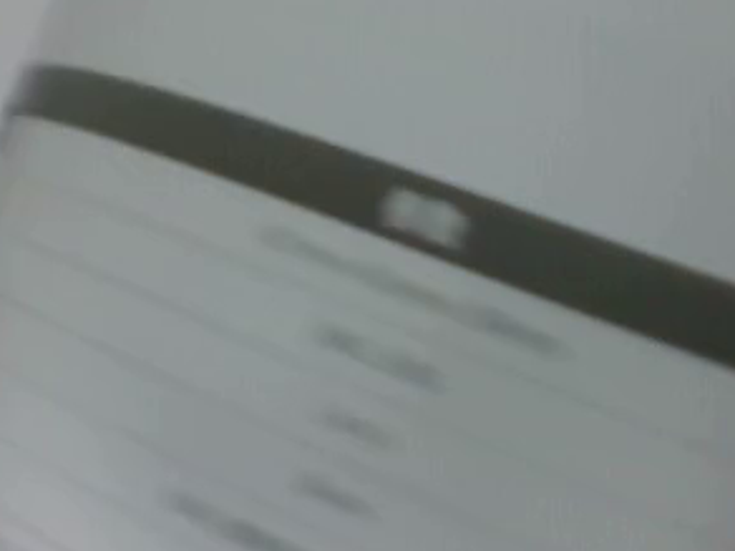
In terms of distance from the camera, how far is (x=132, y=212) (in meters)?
0.211

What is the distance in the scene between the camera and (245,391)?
0.630 feet

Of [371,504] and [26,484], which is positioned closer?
[371,504]

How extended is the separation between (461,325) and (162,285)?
1.79 inches

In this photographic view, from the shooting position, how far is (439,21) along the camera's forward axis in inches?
7.66

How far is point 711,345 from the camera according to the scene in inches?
6.52

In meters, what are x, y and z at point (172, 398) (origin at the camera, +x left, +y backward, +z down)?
(0.025, -0.197, 0.016)

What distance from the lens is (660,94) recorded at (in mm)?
177

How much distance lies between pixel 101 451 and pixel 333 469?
0.119 feet

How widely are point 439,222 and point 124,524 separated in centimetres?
5.7

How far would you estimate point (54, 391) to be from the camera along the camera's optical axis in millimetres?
208

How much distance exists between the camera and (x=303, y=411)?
18.7 centimetres

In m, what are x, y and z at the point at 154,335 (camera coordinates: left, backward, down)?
(0.028, -0.202, 0.008)

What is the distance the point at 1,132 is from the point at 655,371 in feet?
0.404

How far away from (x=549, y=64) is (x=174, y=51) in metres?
0.059

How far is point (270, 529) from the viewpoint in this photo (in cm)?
18.4

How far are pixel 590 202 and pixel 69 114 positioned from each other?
0.086 metres

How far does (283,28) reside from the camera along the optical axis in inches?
8.19

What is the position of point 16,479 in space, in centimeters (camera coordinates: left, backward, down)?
(4.8, -20.8, 2.8)
